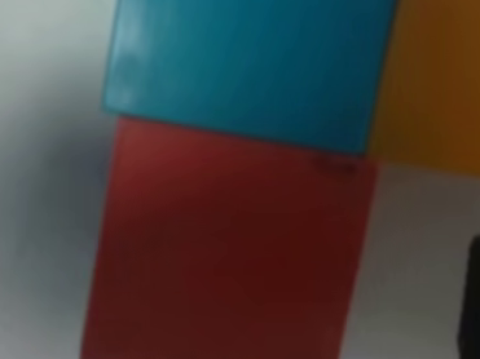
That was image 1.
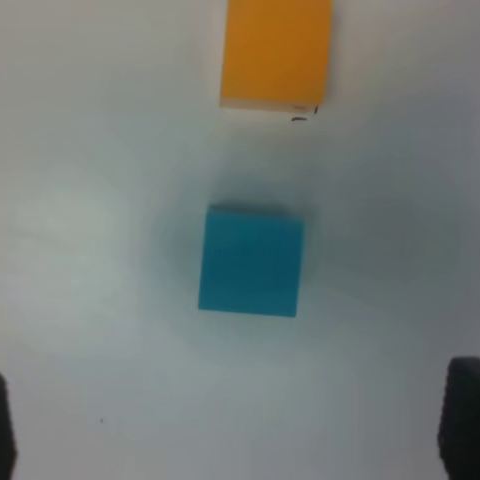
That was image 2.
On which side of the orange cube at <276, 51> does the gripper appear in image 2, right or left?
left
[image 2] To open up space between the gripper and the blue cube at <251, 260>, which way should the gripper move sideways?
left
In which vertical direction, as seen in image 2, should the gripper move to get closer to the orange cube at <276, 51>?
up
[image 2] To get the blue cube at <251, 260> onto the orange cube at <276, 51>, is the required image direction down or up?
up
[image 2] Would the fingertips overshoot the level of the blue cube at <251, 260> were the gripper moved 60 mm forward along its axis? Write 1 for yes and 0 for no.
0
